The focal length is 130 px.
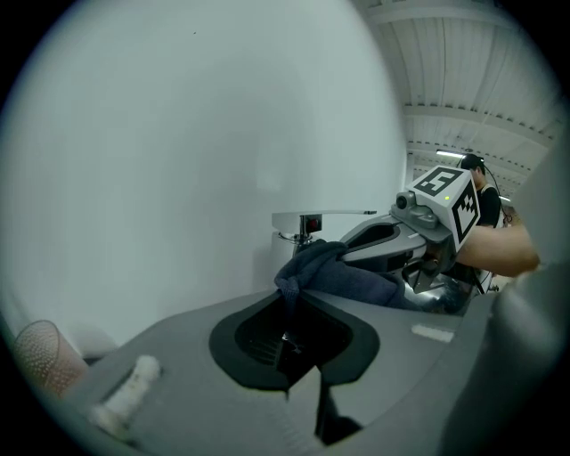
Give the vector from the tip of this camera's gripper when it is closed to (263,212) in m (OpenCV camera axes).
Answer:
(-0.041, -0.073, 0.080)

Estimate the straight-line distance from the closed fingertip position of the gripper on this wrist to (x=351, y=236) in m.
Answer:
0.118

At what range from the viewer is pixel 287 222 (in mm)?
135

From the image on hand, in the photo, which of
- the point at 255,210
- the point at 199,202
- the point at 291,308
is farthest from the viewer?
the point at 255,210

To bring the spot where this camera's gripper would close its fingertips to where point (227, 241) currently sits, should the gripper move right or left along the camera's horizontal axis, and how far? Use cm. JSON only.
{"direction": "left", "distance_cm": 8.3}

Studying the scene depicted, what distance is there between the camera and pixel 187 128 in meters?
0.098

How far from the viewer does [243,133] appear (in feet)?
0.454

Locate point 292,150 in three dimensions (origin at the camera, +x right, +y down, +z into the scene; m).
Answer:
(0.010, -0.120, 0.197)

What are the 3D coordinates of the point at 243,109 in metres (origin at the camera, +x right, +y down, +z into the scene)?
(-0.052, -0.141, 0.127)

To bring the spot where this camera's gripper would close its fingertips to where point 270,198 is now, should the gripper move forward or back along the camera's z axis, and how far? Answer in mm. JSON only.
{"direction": "forward", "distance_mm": 83}

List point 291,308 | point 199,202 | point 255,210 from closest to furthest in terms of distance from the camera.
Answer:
point 291,308 → point 199,202 → point 255,210

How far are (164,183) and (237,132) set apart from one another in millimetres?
97

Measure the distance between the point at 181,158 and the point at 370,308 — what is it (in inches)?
7.65

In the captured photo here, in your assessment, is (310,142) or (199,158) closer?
(199,158)

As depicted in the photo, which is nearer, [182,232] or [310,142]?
[182,232]

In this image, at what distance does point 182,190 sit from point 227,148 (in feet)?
0.221

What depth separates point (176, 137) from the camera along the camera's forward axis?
0.307 feet

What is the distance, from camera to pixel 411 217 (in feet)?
0.456

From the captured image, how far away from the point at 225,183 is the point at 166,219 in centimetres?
7.4

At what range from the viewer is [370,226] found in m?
0.179

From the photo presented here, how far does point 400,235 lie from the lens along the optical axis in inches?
5.31

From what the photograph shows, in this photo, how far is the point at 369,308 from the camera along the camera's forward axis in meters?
0.063

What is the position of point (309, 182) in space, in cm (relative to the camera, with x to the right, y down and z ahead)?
(4.3, -8.3, 24.3)

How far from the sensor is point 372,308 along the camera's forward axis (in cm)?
6.2

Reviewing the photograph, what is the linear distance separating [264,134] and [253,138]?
20mm

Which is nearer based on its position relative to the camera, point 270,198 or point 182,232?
point 182,232

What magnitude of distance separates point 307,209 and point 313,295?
0.624 feet
